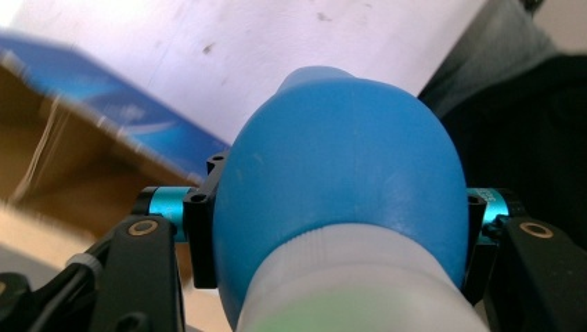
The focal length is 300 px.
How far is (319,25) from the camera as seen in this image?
1.203ft

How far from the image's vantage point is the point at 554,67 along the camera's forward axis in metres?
0.414

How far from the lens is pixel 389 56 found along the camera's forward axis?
1.257ft

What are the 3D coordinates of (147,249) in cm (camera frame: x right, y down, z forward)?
(-3.2, 1.8, 6.5)

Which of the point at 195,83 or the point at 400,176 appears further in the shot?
the point at 195,83

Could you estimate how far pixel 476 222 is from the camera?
8.3cm

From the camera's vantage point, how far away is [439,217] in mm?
70

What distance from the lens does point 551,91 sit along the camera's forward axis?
400 millimetres

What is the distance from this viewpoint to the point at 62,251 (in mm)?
412

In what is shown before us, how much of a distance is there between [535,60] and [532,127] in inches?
4.62

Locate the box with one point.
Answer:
(104, 130)

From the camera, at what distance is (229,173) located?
77 mm

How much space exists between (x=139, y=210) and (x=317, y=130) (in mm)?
55

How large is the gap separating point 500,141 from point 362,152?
445mm

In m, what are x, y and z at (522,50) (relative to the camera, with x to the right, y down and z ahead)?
(0.340, -0.172, 0.443)

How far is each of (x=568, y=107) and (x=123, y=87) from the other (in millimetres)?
540

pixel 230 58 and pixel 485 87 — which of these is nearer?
pixel 230 58

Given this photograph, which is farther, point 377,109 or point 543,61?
point 543,61
